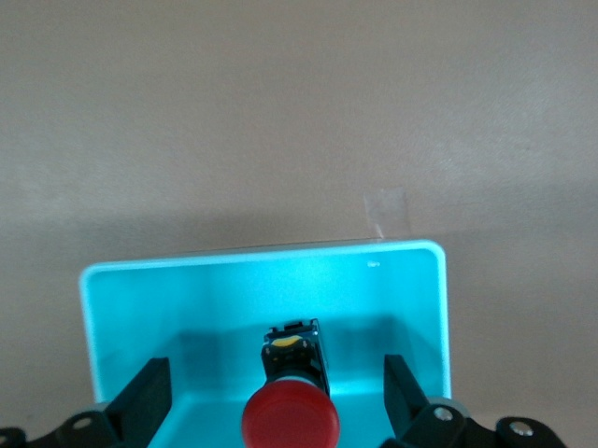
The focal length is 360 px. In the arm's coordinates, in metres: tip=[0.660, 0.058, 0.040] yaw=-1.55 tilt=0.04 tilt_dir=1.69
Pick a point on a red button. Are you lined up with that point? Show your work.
Red button: at (291, 414)
Where the gripper would land: (279, 364)
Error right in the image ≈ 0.008 m
Error up in the image ≈ -0.006 m
Image right, in the arm's axes = (cos(yaw), sin(yaw)) = (cos(-1.55), sin(-1.55)) = (0.021, -1.000)
Image up, in the arm's axes = (-sin(yaw), cos(yaw)) = (1.000, 0.021)
Move = error right × image right + error up × image up = 0.008 × (0.021, -1.000) + (-0.006) × (1.000, 0.021) = (-0.006, -0.008) m
New position = tip + move = (0.660, 0.058) + (-0.006, -0.008) = (0.654, 0.050) m
Distance to move = √((-0.006)² + (-0.008)²) = 0.010 m
Lined up (within 0.02 m)? 0.010 < 0.02, so yes
